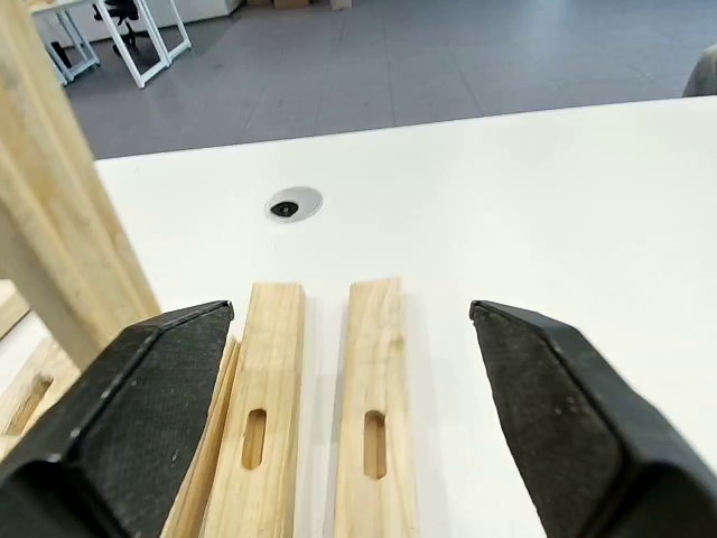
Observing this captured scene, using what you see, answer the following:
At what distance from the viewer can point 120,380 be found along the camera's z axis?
59mm

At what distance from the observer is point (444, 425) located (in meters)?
0.186

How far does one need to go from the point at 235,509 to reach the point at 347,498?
50 mm

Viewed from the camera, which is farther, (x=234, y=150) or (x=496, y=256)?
(x=234, y=150)

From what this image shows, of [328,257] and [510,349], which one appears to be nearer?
[510,349]

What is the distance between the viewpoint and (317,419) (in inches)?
7.73

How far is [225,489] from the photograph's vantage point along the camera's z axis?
0.157 meters

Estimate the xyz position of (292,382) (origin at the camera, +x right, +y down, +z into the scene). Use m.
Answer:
(-0.034, 0.051, 0.190)

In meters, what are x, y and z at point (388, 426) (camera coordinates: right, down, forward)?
(0.017, 0.066, 0.166)

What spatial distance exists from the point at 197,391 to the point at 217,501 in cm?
10.4

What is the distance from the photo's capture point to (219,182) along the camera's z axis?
1.239ft

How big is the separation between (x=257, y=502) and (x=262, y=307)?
0.114m

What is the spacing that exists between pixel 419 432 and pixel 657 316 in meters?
0.165

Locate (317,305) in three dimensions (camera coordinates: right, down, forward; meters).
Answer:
(-0.027, 0.011, 0.250)

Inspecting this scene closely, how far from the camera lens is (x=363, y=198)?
0.324 m

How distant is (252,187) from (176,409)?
0.327 meters

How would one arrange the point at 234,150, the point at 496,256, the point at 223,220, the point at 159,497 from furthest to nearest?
1. the point at 234,150
2. the point at 223,220
3. the point at 496,256
4. the point at 159,497

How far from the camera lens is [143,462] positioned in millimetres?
62

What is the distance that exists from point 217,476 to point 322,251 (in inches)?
7.00

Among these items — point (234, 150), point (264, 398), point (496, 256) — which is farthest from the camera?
point (234, 150)

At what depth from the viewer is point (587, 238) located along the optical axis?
0.257m

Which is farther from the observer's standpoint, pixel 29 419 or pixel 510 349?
pixel 29 419

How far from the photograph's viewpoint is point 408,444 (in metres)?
0.160
